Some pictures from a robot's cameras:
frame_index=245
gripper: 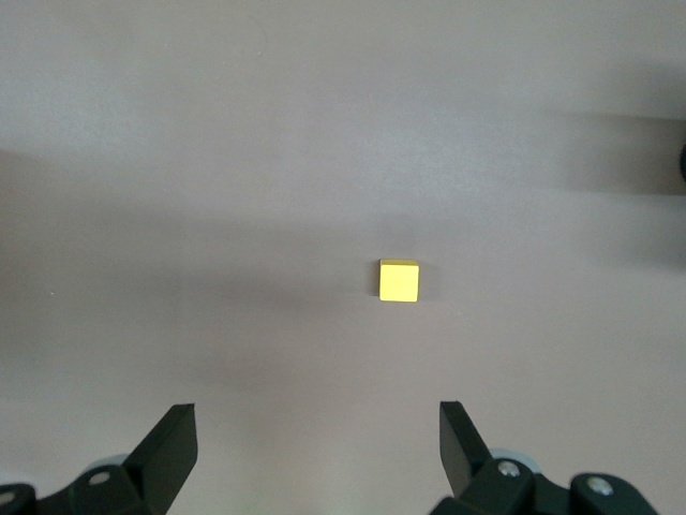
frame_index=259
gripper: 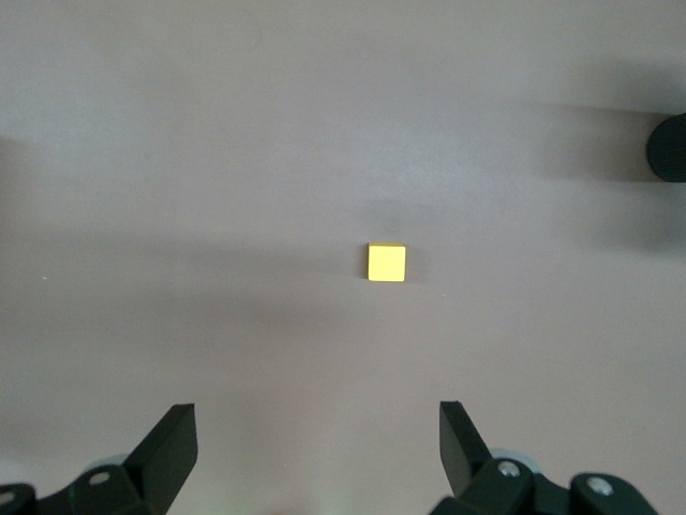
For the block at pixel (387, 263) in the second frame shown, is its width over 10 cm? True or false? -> false
